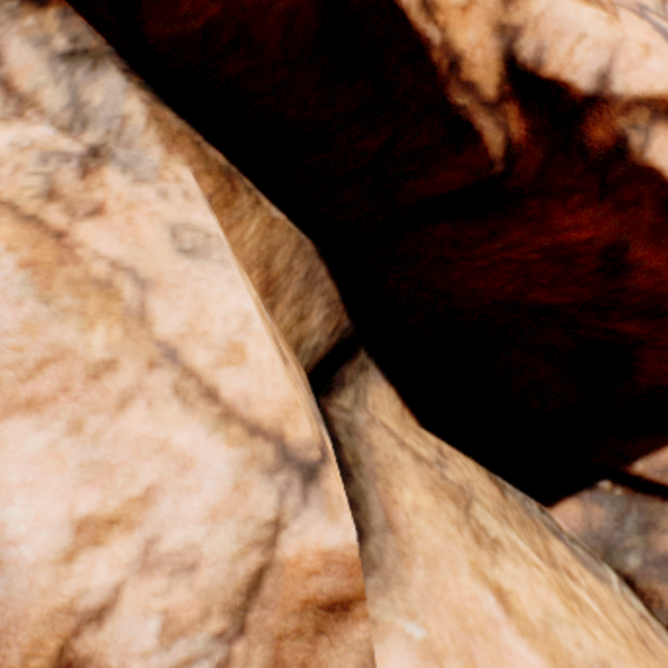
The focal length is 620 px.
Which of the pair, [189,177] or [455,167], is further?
[455,167]

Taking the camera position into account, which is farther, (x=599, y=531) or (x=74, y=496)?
(x=599, y=531)

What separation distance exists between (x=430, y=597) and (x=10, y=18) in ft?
16.0

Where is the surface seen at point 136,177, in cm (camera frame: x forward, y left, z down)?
(397, 128, -103)

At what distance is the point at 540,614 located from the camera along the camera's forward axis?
194 inches

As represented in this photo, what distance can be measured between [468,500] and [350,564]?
2460 millimetres

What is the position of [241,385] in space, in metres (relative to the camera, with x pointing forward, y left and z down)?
(3.54, 0.50, 0.26)

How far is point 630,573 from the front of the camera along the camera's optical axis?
21.5ft

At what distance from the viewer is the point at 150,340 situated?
3432 mm

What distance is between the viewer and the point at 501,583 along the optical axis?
198 inches

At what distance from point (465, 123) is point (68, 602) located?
3.78m

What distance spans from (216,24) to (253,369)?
8.51ft

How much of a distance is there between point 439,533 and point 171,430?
271 centimetres

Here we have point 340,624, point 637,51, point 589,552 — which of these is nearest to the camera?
point 340,624

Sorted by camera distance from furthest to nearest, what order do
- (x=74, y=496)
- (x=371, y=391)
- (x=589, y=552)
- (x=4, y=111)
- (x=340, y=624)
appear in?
1. (x=589, y=552)
2. (x=371, y=391)
3. (x=4, y=111)
4. (x=340, y=624)
5. (x=74, y=496)

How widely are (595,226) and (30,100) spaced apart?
13.9 feet

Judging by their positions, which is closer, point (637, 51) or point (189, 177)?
point (189, 177)

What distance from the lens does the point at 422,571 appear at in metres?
4.78

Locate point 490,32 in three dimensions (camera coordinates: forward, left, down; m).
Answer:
(4.30, -1.17, -2.25)

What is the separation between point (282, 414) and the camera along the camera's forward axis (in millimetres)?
3559

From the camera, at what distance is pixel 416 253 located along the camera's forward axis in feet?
18.7

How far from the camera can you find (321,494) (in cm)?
343

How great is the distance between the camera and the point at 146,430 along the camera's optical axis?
3.19 m
